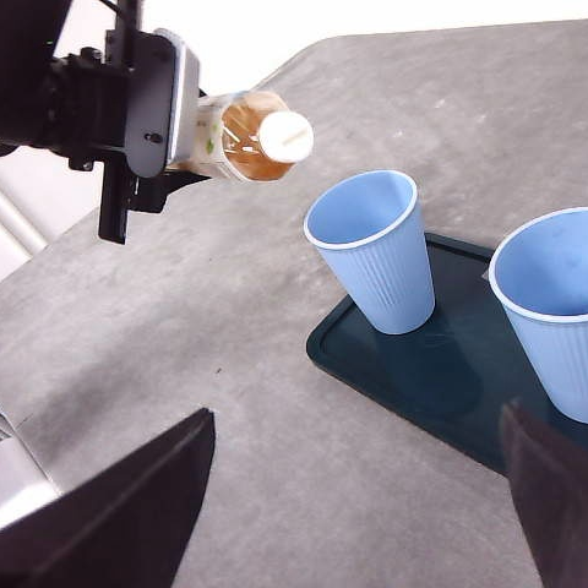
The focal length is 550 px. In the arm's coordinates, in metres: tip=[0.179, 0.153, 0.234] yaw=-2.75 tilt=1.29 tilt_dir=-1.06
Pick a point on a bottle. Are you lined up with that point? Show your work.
Bottle: pixel (243, 135)
Going straight down, the gripper lands: below the image
Gap right in the image ≈ -0.065 m
Gap up in the image ≈ 0.206 m
Image right, in the arm's axes = (cos(yaw), sin(yaw)) = (cos(-2.75), sin(-2.75)) = (-0.924, -0.382)
Image up, in the arm's axes = (-sin(yaw), cos(yaw)) = (0.382, -0.924)
Move = gap right × image right + gap up × image up = -0.065 × (-0.924, -0.382) + 0.206 × (0.382, -0.924) = (0.139, -0.166) m
Goal = tip + move = (0.179, 0.153) + (0.139, -0.166) = (0.318, -0.013) m
Length of the move = √(0.139² + (-0.166)²) = 0.217 m
Lined up (within 0.02 m)? 0.217 ≥ 0.02, so no
